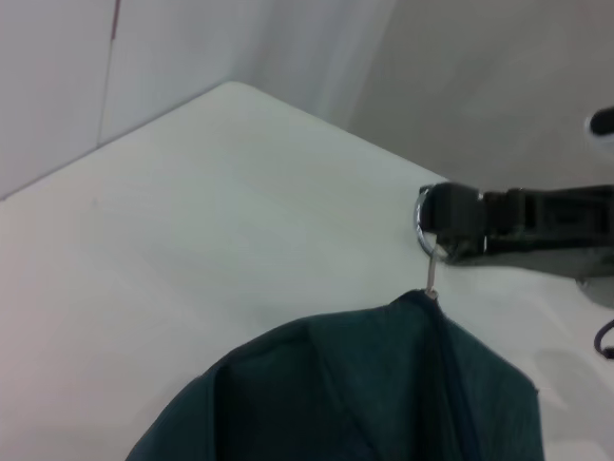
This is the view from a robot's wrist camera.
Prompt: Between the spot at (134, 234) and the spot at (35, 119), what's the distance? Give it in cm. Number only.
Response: 10.8

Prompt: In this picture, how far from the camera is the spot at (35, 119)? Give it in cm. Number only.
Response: 46.0

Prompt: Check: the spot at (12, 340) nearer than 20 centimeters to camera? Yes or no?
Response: No

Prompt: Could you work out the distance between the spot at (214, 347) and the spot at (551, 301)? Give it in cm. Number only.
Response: 34.1

